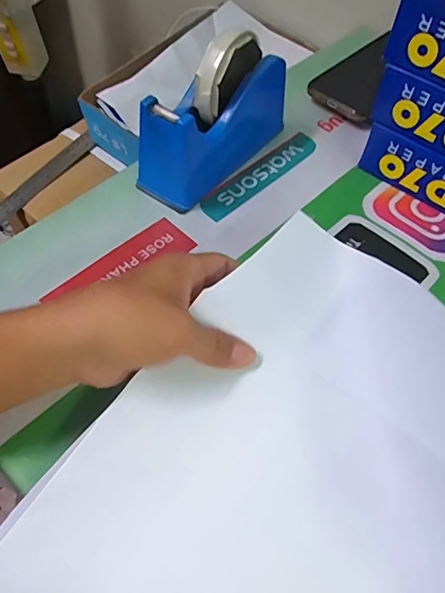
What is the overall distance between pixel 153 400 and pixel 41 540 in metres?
0.09

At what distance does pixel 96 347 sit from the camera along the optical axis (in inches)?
9.85

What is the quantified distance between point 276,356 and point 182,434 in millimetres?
74

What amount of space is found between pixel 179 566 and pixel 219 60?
35.4 cm

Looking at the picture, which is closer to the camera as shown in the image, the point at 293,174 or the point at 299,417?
the point at 299,417

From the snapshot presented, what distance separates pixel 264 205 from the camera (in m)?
0.42

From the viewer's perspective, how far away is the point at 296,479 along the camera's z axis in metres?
0.28

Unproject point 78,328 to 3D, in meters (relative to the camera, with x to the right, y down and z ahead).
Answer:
(-0.076, 0.017, 0.246)

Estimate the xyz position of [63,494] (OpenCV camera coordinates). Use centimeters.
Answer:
(-8.9, 11.1, 26.4)

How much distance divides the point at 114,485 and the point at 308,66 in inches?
19.25

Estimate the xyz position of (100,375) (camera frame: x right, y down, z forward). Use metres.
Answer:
(-0.070, 0.045, 0.269)

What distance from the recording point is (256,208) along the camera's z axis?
1.379 ft

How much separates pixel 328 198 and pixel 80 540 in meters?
0.33

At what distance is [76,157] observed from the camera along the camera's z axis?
662 millimetres

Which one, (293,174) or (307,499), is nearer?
(307,499)

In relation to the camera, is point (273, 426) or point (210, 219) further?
point (210, 219)

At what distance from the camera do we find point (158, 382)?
0.28m

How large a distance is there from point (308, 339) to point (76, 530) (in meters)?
0.17

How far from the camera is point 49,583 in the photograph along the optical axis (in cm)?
25.1

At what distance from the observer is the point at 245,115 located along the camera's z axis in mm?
423

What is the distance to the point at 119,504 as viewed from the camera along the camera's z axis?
268mm
